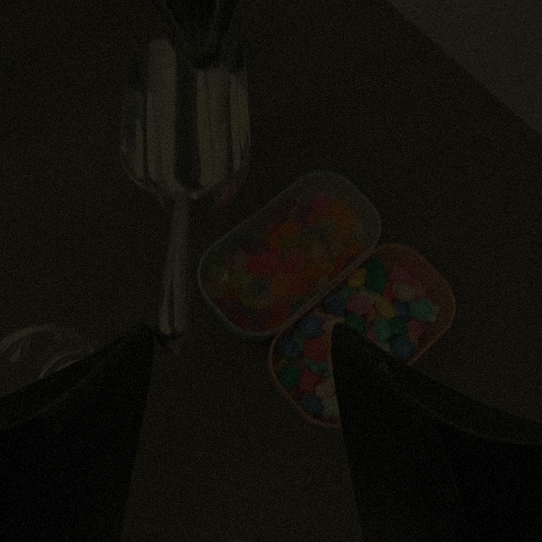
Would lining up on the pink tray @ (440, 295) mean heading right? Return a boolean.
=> True
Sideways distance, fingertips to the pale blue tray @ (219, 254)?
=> Left: 1.1 inches
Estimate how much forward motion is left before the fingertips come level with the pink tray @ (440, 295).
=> 7.1 inches
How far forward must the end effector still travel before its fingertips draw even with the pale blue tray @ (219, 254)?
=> 8.5 inches
